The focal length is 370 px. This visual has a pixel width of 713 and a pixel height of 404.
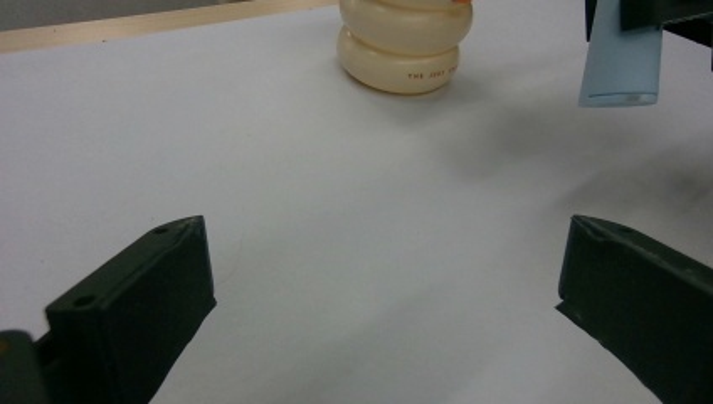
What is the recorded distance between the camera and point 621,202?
24.0 centimetres

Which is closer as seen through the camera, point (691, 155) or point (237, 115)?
point (237, 115)

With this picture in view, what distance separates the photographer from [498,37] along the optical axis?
0.408 m

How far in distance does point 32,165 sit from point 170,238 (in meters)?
0.193

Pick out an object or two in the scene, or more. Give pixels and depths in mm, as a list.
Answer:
- bowl [406, 46]: 258 mm

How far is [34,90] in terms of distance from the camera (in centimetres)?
24.9

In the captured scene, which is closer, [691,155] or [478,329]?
[478,329]

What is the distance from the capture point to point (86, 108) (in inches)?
9.54

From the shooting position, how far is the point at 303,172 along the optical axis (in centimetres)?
22.5

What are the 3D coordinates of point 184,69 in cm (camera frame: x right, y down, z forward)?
(-13.7, -10.6, 28.9)

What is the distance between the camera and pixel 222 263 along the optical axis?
0.576 ft

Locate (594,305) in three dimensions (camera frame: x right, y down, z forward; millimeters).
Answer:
(53, 23, 81)

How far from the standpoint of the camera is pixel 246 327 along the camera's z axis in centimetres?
15.6

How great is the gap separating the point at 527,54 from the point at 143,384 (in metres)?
0.434

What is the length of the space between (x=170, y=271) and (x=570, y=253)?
8.9 cm

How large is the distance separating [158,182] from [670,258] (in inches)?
8.67

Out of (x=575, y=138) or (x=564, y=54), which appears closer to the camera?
(x=575, y=138)

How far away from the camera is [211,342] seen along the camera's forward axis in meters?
0.150
